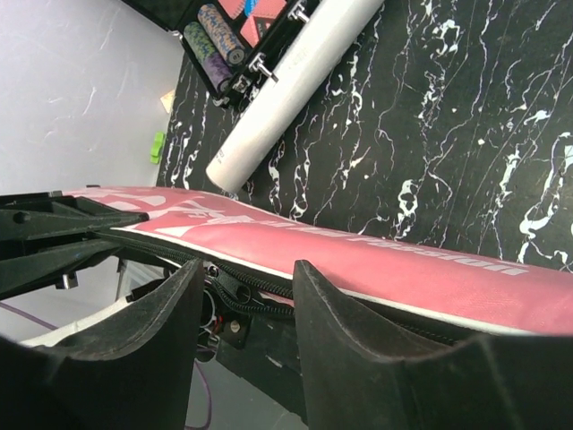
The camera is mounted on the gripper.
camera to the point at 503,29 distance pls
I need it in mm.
The camera is separated from the point at 503,29 by 434 millimeters.

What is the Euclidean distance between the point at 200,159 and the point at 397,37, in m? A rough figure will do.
From the point at 200,159 to the point at 397,37 it is 0.40 meters.

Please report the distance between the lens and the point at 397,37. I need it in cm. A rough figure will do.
The point at 397,37 is at a depth of 51 centimeters.

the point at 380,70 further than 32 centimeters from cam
yes

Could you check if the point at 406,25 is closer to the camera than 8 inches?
no

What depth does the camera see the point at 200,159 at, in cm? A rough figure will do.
The point at 200,159 lies at roughly 73 centimeters from the camera.

